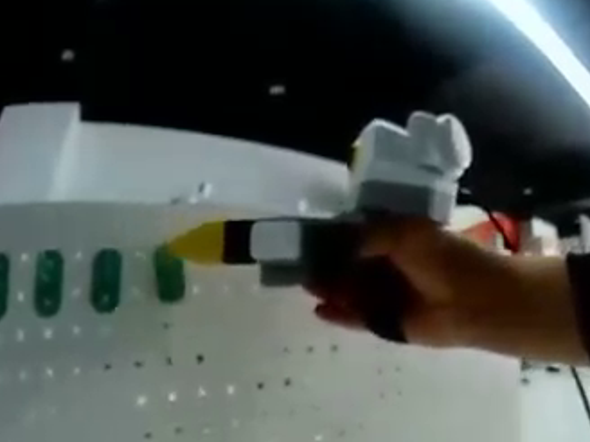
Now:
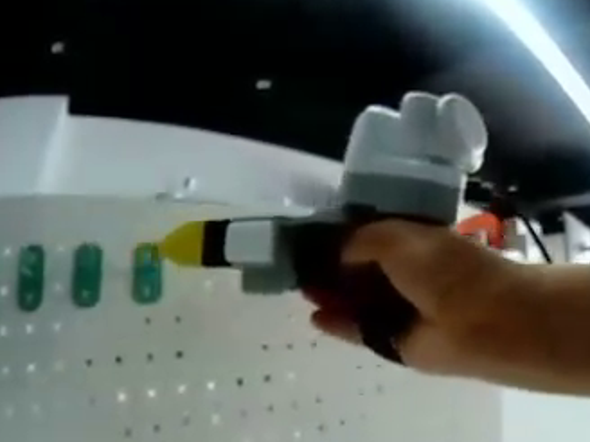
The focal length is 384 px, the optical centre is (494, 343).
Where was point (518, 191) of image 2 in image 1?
[533, 194]
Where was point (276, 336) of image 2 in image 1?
[296, 339]
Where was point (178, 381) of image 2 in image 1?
[199, 385]
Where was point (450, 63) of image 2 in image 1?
[463, 66]
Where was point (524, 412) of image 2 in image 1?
[542, 415]
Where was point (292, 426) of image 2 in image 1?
[313, 429]
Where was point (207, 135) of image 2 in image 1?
[221, 140]
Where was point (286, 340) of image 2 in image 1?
[307, 343]
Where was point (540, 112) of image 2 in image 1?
[554, 114]
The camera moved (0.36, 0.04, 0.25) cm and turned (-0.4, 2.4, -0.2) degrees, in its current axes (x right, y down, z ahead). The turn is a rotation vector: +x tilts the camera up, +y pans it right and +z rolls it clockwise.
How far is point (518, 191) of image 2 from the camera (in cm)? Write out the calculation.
In image 1: (533, 194)
Lens distortion: too large to triangulate
Depth ≈ 446.1 cm
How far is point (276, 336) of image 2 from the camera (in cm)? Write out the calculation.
In image 1: (296, 339)
Lens distortion: too large to triangulate
Depth ≈ 28.0 cm
